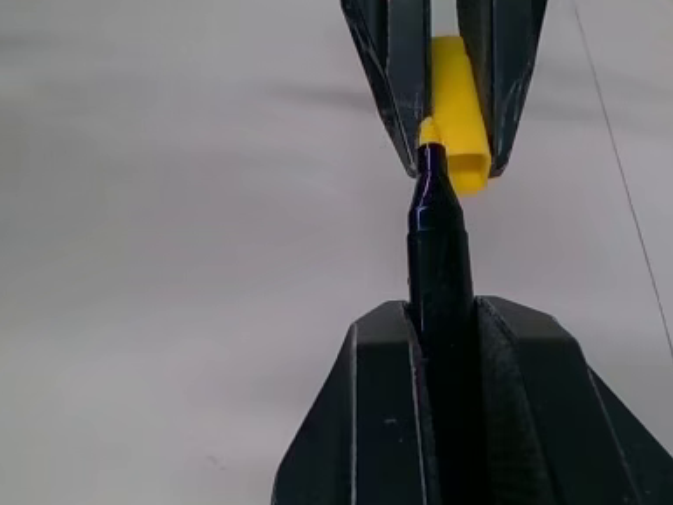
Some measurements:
From this vantage point, how far off is the point at (373, 364)?
Answer: 7.5 cm
Tell me the distance from the camera to the point at (413, 67).
Answer: 11.9 cm
For this image, is the point at (446, 231) less than 4 cm away from the camera?
Answer: no
Need depth of the point at (387, 81) from the camera.
Answer: 11.7 cm
